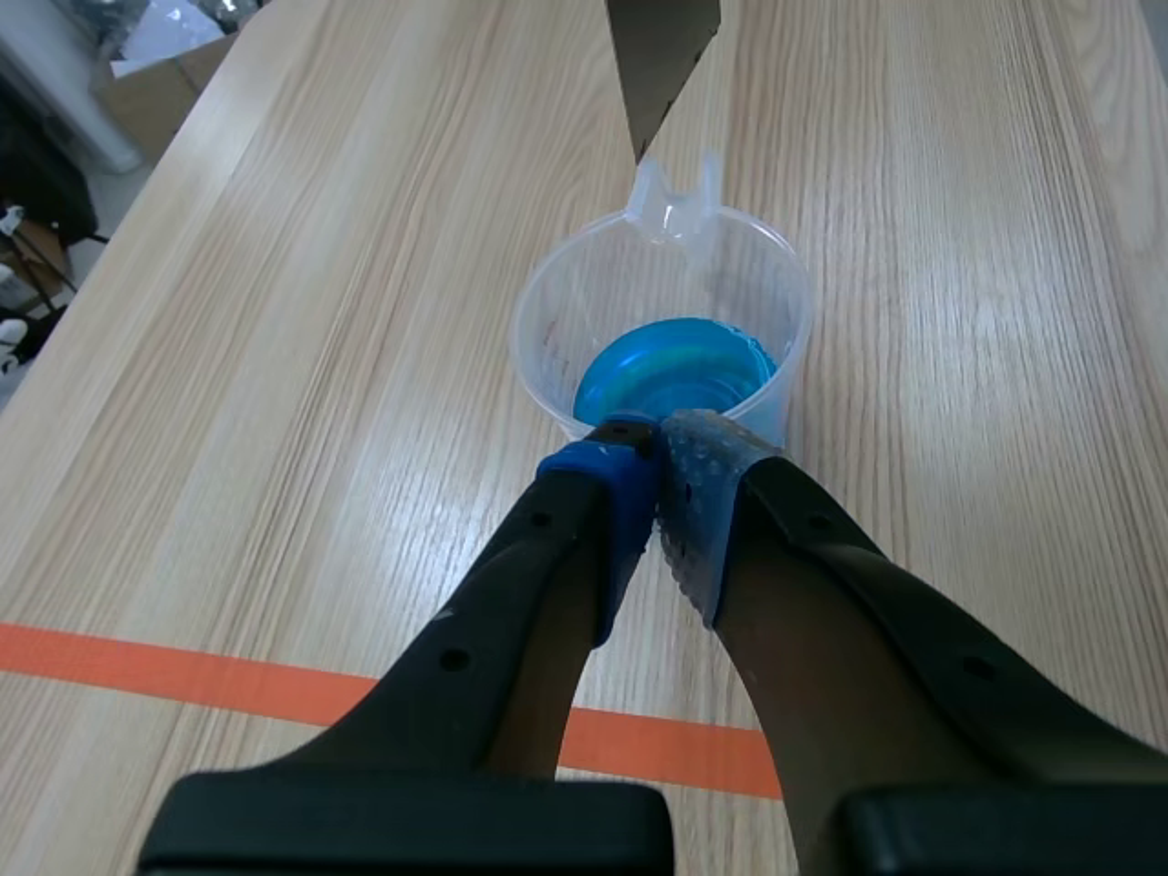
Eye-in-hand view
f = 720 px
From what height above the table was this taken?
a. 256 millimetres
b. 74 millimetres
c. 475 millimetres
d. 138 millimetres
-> a.
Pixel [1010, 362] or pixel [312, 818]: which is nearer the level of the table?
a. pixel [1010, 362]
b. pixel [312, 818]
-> a.
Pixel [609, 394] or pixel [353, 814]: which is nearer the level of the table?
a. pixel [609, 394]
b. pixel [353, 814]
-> a.
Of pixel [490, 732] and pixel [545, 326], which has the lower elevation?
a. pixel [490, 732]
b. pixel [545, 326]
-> b.
